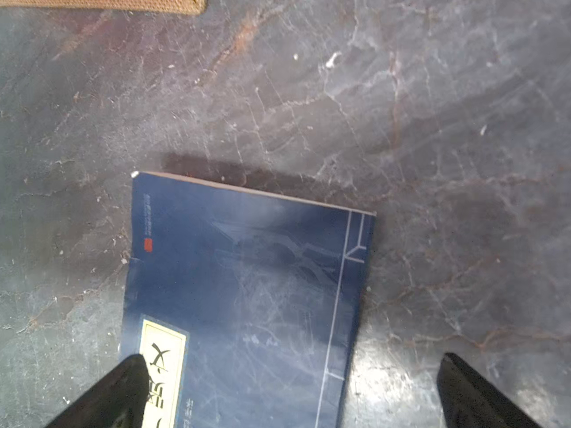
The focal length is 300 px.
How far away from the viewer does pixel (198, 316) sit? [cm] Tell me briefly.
About 15.8cm.
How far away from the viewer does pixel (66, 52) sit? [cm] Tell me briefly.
About 23.7cm.
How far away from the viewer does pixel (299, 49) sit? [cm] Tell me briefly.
About 15.0cm.
